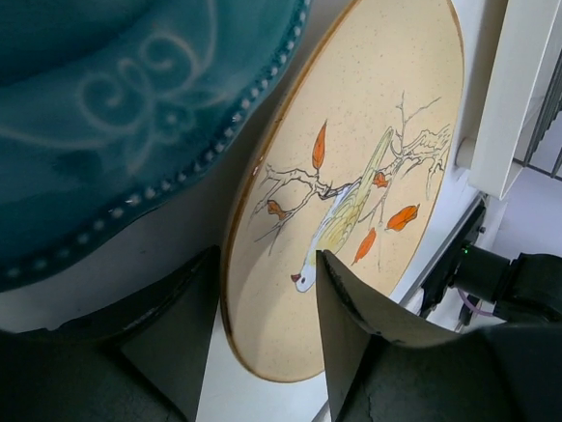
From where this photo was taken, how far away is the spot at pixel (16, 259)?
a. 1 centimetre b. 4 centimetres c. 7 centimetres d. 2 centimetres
c
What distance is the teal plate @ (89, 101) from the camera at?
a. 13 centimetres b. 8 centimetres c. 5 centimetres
b
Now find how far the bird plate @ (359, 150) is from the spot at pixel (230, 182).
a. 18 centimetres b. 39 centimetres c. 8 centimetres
c
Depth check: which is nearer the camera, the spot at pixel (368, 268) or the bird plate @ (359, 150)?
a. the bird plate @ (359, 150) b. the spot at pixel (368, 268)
a
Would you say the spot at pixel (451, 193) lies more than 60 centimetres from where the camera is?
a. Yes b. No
b
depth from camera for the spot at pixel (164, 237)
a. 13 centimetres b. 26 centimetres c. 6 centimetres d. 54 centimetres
a
